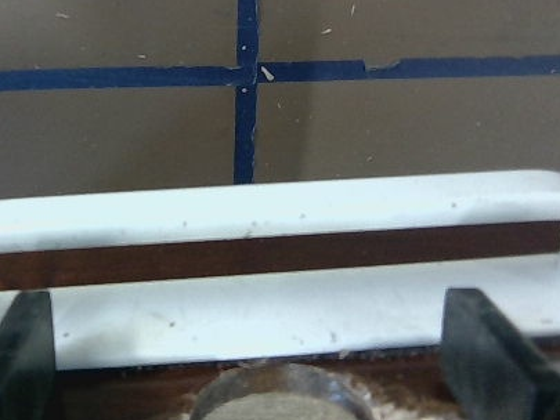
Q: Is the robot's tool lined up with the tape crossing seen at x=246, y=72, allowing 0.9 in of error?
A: nope
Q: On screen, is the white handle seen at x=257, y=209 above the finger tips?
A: Yep.
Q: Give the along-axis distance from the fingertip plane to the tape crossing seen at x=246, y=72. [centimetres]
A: Still 15.0 cm.
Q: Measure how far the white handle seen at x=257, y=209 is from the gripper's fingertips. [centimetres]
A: I'd put it at 2.5 cm.
